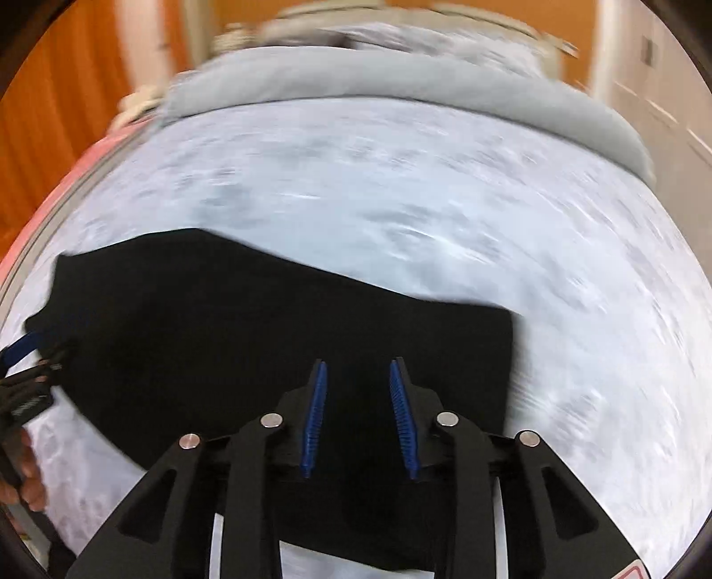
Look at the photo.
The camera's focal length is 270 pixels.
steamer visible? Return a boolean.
False
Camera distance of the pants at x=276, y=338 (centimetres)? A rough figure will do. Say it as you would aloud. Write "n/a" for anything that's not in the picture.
Eighteen centimetres.
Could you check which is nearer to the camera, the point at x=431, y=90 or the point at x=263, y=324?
The point at x=263, y=324.
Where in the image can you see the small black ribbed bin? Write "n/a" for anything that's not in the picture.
n/a
